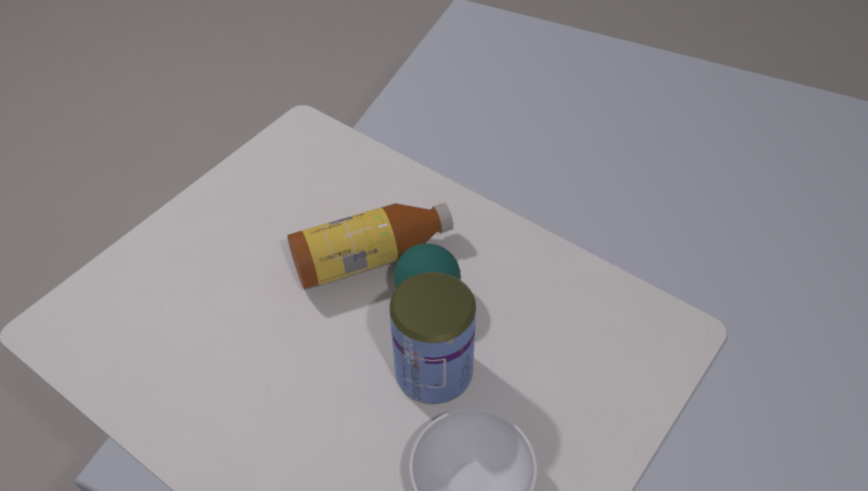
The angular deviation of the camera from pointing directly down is 40 degrees.
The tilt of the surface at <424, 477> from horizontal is 48 degrees.
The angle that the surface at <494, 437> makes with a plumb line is 42 degrees.
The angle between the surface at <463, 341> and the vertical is 0 degrees.
